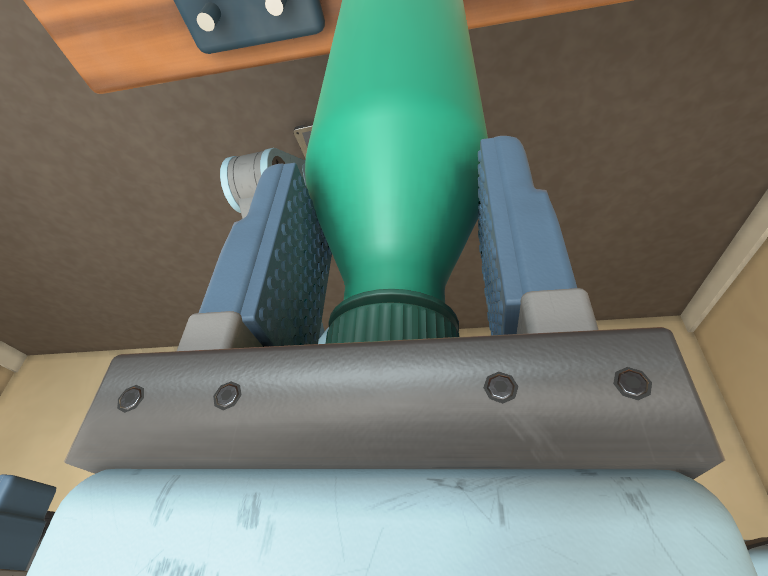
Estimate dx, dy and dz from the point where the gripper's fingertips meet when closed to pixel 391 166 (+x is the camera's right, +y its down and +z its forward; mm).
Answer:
(-2, -5, -21)

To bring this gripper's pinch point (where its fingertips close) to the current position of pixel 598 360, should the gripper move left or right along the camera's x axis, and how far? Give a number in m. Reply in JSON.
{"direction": "right", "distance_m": 0.028}

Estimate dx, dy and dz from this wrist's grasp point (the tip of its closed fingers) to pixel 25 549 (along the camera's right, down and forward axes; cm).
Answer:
(-23.7, 19.6, 14.8)

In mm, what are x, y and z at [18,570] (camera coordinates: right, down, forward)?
(-233, 180, 271)

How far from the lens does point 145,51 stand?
467 millimetres

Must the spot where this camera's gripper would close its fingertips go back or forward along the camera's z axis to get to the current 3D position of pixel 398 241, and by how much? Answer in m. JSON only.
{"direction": "back", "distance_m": 0.026}

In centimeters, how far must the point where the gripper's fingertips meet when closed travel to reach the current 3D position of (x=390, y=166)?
2.2

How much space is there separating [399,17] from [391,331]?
11.3 centimetres

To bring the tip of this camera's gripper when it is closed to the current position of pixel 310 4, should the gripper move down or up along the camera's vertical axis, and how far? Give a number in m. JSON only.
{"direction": "up", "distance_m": 0.244}

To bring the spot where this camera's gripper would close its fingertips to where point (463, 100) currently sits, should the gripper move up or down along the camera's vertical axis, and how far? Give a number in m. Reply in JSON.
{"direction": "up", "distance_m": 0.028}

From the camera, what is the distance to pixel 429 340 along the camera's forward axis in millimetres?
69

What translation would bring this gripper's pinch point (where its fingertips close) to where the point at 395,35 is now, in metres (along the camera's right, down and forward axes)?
(0.000, -0.054, 0.005)

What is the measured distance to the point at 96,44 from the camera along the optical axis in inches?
18.20

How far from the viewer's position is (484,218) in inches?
4.34

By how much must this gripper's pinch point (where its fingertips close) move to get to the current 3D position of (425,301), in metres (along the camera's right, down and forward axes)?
(0.006, 0.029, -0.035)

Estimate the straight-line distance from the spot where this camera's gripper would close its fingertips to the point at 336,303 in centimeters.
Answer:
208.5

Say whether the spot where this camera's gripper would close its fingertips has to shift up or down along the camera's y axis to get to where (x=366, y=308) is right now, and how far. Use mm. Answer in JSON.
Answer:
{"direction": "down", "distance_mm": 30}

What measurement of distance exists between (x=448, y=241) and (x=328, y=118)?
0.05 m

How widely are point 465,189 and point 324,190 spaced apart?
0.127 feet

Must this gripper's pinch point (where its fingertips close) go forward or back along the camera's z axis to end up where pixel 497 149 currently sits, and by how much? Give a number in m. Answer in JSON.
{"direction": "back", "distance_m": 0.024}
